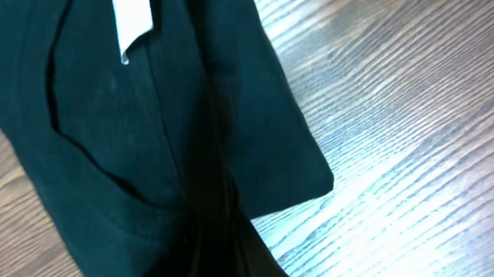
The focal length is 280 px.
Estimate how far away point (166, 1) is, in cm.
19.3
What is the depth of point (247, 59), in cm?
19.6
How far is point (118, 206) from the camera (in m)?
0.227
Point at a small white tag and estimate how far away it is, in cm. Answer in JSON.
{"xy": [132, 5], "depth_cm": 19.7}
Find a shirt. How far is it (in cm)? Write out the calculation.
Location: (140, 122)
Opposite edges: (32, 182), (282, 70)
Size in pixels = sqrt((282 - 32)**2 + (182 - 70)**2) = 274 px
Real size ~ 22.1 cm
Distance = focal length * real size / size in pixels = 280 * 22.1 / 274 = 22.6 cm
